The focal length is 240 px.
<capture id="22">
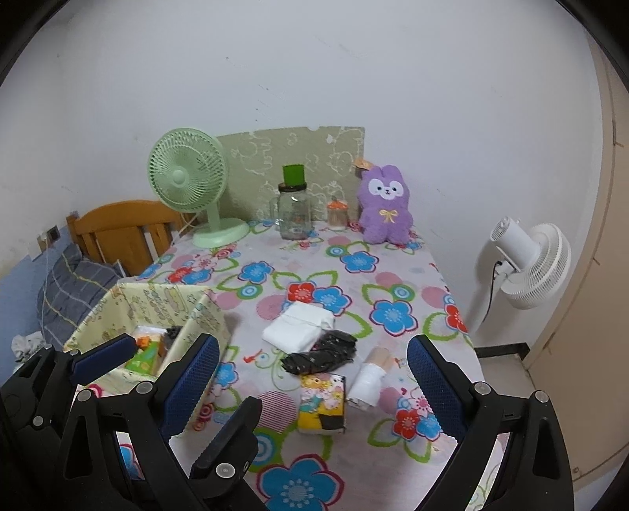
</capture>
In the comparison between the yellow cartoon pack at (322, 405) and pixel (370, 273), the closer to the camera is the yellow cartoon pack at (322, 405).
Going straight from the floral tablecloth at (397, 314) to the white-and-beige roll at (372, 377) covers 14.3 centimetres.
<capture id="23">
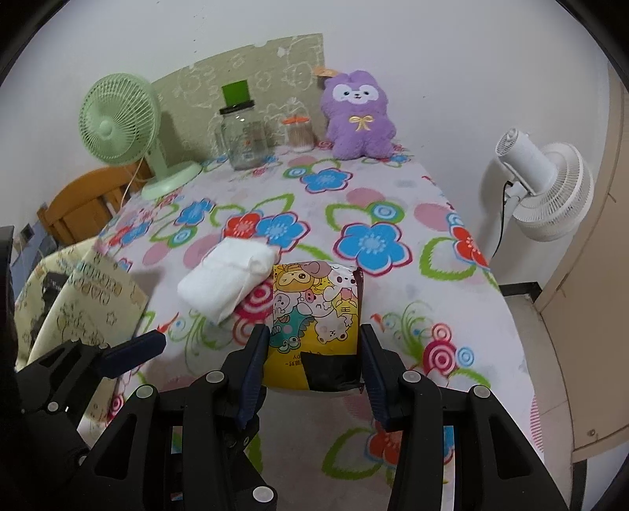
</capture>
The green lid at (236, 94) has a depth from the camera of 34.9 centimetres.
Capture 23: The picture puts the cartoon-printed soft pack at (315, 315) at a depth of 11.7 centimetres.
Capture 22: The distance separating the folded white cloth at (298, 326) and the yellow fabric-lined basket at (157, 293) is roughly 21.5 centimetres.
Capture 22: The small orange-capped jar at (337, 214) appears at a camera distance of 62.7 centimetres.
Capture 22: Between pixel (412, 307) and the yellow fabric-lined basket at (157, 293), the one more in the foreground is the yellow fabric-lined basket at (157, 293).
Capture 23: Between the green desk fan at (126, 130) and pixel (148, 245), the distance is 24.9 centimetres.
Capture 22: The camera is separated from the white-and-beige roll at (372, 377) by 26.0 centimetres.
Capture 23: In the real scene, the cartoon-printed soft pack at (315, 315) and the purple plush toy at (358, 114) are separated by 41.3 centimetres, point to point.
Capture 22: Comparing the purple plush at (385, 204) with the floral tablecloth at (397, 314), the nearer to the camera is the floral tablecloth.
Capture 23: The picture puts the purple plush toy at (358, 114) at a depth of 37.8 centimetres.
